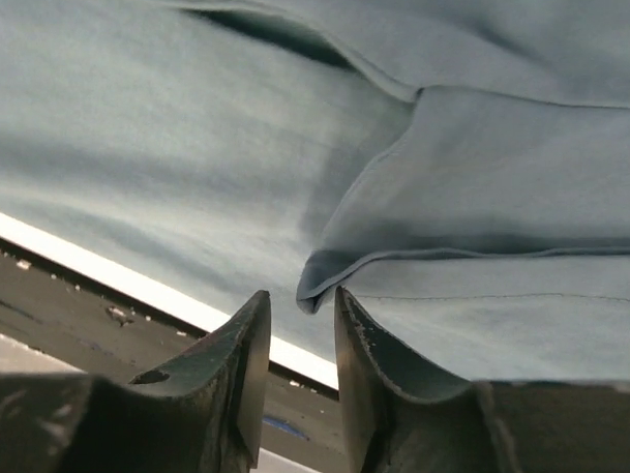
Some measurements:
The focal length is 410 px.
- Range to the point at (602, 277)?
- Roughly 13.3 cm.
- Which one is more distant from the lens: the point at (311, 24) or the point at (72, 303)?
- Probably the point at (72, 303).
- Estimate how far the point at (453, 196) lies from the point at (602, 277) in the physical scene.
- approx 5.7 cm
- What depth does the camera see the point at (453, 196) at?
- The depth is 13.1 cm.
